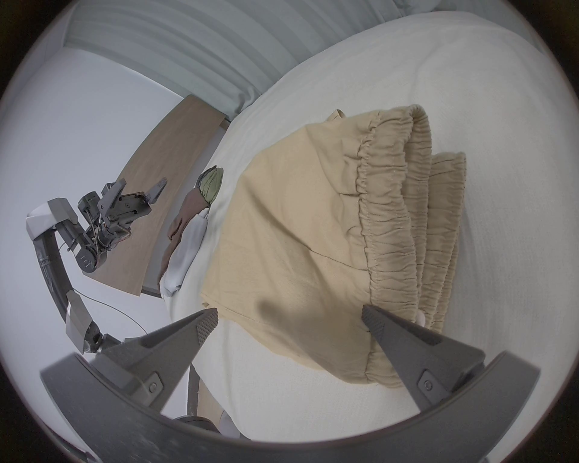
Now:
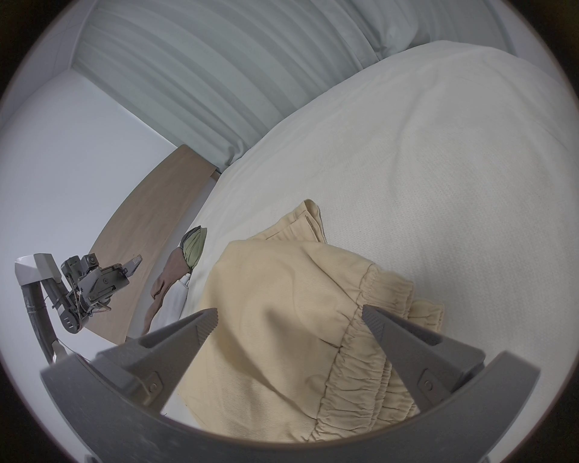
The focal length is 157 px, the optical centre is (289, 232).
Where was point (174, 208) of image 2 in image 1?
[185, 157]
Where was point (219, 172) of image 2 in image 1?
[228, 120]
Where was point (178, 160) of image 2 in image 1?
[186, 110]
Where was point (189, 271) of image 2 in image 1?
[207, 206]
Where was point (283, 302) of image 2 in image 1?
[324, 170]
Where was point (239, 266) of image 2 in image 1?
[274, 163]
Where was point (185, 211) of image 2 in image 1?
[196, 160]
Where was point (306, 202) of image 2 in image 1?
[336, 111]
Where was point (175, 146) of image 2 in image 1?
[181, 97]
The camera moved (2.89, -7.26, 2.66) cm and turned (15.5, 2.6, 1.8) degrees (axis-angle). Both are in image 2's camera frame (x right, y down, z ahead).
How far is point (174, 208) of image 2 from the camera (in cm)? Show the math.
In image 1: (185, 157)
Lens distortion: too large to triangulate
Estimated depth ≈ 94.8 cm
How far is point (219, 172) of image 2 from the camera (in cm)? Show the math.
In image 1: (228, 120)
Lens distortion: too large to triangulate
Estimated depth ≈ 132.6 cm
